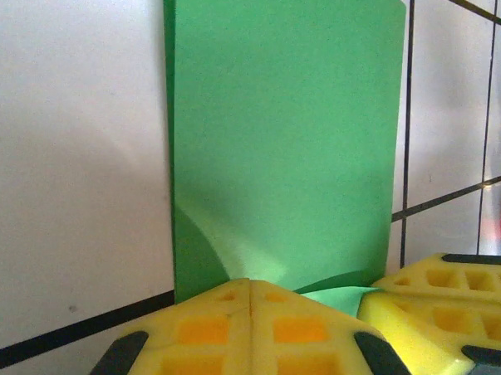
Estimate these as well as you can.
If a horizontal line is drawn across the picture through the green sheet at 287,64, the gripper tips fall below it.
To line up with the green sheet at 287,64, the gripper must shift right.
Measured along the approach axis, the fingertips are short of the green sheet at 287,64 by 3.3 centimetres.
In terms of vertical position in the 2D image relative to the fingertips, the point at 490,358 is further down.
